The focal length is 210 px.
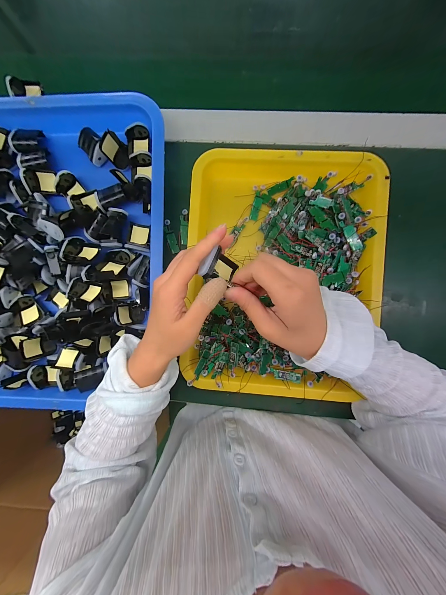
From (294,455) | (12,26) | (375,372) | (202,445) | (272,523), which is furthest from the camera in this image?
(12,26)

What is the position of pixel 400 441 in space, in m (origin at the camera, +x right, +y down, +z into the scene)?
(0.180, 0.147, 0.212)

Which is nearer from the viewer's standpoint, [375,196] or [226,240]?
[226,240]

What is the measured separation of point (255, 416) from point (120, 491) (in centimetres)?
17.4

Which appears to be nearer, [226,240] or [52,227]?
[226,240]

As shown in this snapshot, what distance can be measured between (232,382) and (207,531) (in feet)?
0.45

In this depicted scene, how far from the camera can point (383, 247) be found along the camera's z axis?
10.78 inches

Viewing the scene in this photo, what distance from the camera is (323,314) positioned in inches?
7.52

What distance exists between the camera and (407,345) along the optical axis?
0.30 meters

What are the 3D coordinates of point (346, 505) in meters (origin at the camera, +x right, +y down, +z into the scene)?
(0.106, 0.178, 0.179)

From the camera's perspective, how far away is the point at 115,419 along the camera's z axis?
22.6cm

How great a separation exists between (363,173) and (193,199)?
23.5 centimetres

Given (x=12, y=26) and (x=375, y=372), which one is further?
(x=12, y=26)

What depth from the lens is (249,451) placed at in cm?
23.8

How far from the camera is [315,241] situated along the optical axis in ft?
0.93

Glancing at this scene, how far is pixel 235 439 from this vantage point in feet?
0.84

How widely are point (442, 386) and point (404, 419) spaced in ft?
0.17

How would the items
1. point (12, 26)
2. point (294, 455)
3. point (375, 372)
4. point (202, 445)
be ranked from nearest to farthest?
point (375, 372)
point (294, 455)
point (202, 445)
point (12, 26)

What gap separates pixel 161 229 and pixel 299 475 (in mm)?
326

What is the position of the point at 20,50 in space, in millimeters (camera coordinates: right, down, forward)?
(-587, -717, 605)

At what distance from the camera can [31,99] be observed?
0.29 meters

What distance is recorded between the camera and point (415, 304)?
30.1cm

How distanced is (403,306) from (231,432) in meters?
0.30
